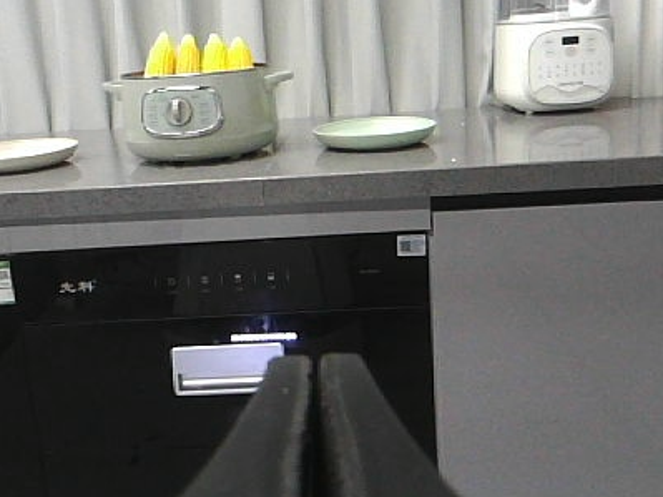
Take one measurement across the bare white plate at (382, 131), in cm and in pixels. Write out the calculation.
Real size ≈ 17.8 cm
Endpoints: (316, 137), (434, 128)
Apparent size = √((434 − 316)² + (137 − 128)²) = 118 px
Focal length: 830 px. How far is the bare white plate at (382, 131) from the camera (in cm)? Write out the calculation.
Distance = focal length × real size / apparent size = 830 × 17.8 / 118 = 125.2 cm
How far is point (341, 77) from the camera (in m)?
1.70
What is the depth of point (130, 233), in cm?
115.1
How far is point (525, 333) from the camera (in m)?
1.14
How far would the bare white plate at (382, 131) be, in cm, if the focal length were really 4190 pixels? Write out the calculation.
Distance = focal length × real size / apparent size = 4190 × 17.8 / 118 = 632.1 cm
